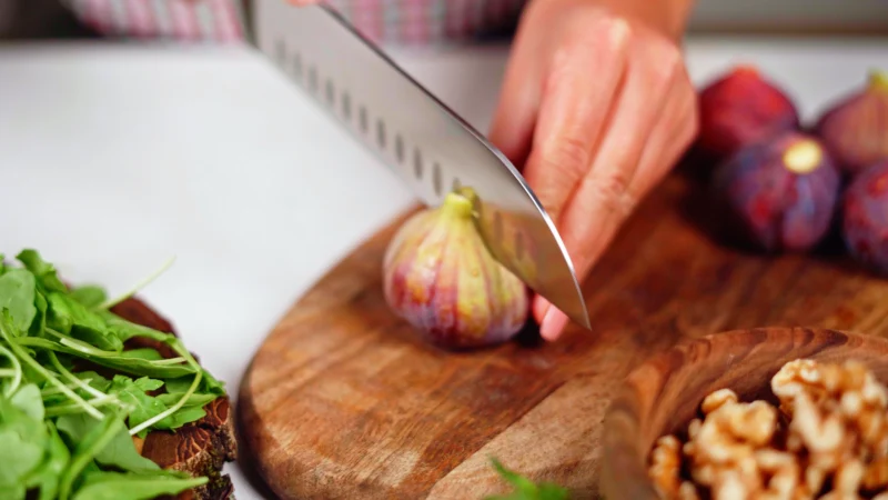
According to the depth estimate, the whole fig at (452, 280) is 440 mm from the camera.
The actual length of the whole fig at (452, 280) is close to 50 mm.
